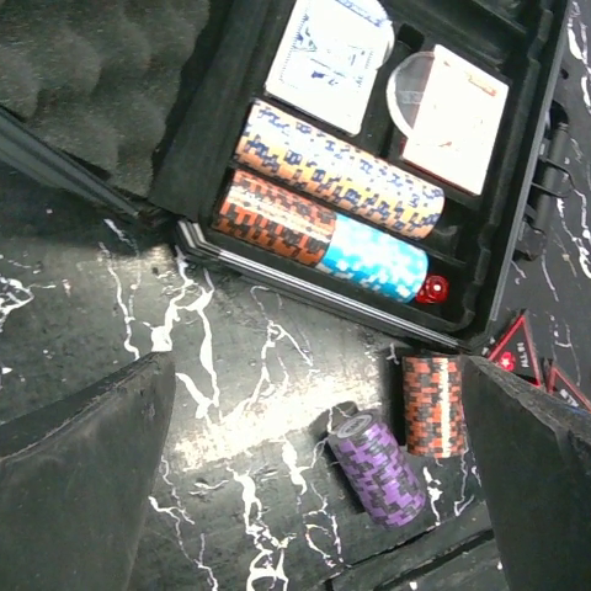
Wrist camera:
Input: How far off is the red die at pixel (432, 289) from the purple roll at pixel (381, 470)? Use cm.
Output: 12.5
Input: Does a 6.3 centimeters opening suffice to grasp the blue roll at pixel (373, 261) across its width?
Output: yes
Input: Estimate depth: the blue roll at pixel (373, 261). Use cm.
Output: 33.1
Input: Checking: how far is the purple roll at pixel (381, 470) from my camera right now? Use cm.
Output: 33.3
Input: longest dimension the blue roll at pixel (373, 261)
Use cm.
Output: 6.6
